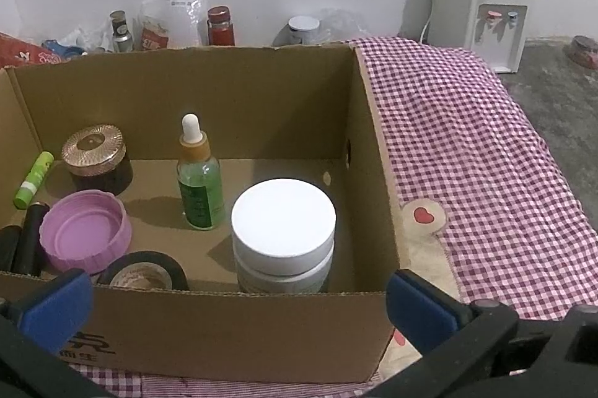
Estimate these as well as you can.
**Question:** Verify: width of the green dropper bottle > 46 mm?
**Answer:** no

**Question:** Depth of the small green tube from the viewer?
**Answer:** Somewhere near 409 mm.

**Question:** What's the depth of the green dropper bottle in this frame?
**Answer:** Looks like 318 mm.

